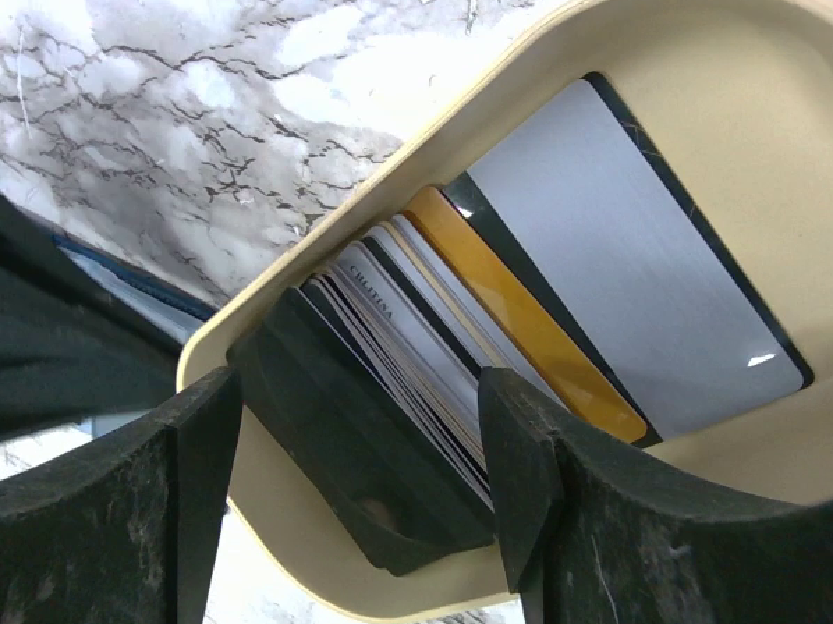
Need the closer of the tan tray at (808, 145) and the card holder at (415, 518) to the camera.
The tan tray
